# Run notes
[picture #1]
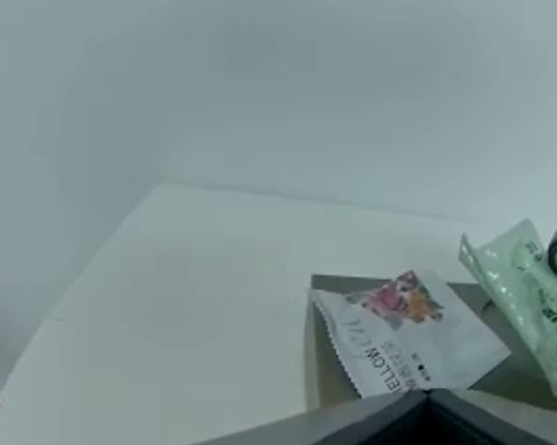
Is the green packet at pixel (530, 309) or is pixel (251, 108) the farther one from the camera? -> Pixel (251, 108).
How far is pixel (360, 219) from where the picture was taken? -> 435 millimetres.
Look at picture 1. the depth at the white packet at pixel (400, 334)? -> 149 millimetres.
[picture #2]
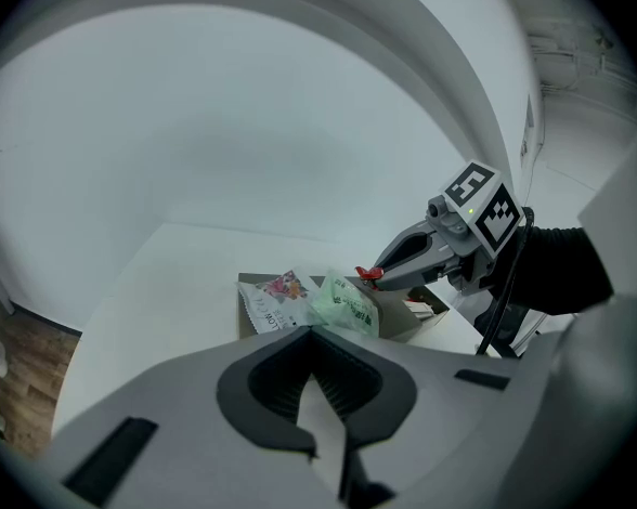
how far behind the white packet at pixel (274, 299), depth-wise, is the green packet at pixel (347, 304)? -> 31 millimetres.
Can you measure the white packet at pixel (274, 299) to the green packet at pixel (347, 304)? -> 84 millimetres.
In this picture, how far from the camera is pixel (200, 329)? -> 172 millimetres.
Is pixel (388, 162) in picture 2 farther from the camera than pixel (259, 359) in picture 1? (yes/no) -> Yes.
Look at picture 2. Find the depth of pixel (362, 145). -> 422 millimetres.
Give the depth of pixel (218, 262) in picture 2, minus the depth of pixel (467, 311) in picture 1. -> 114 millimetres.
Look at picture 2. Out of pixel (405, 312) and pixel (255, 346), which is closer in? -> Pixel (255, 346).
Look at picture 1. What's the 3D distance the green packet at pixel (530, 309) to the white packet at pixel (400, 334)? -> 81 millimetres.
